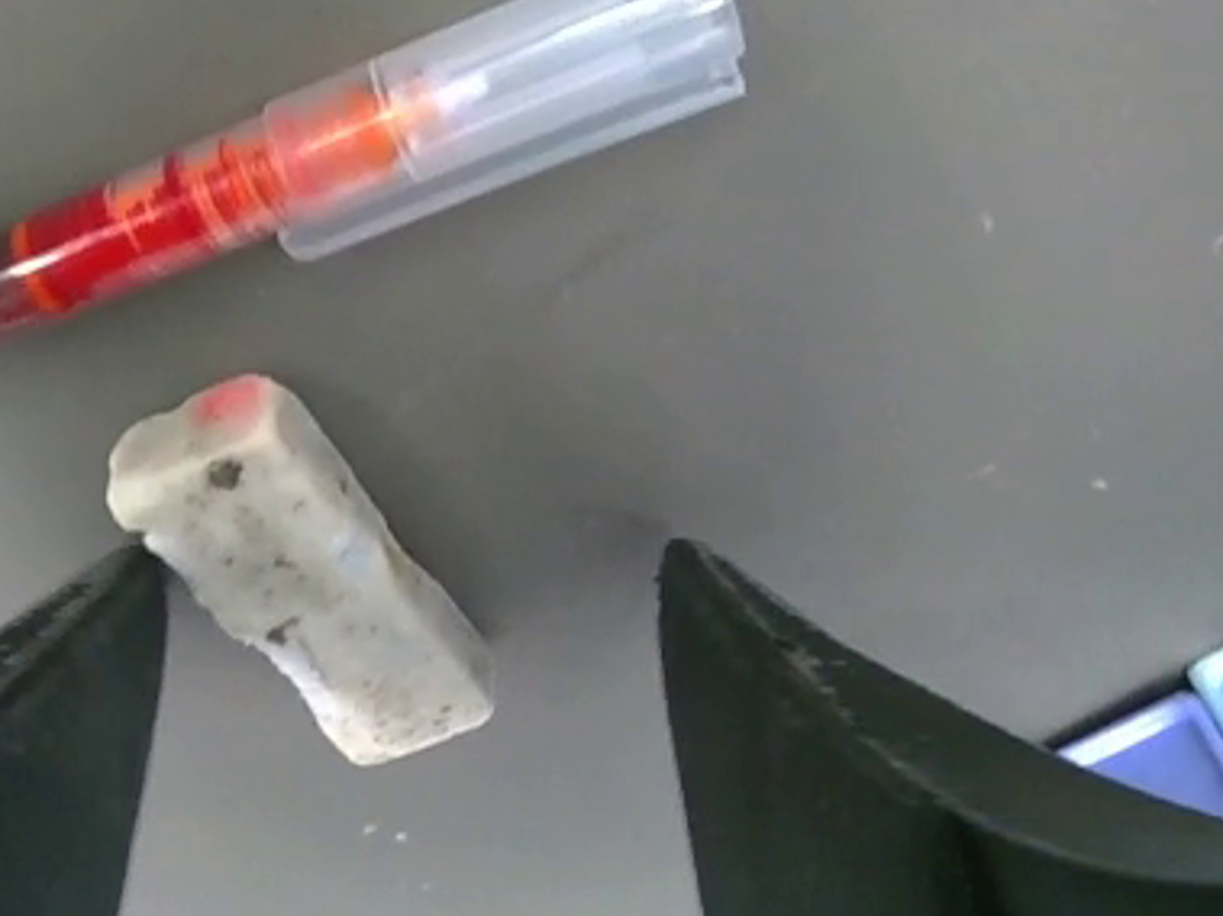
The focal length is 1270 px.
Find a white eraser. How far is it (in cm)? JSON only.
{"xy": [233, 485], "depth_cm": 12.7}
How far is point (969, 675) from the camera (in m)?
0.174
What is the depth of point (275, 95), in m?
0.112
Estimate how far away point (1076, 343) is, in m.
0.137
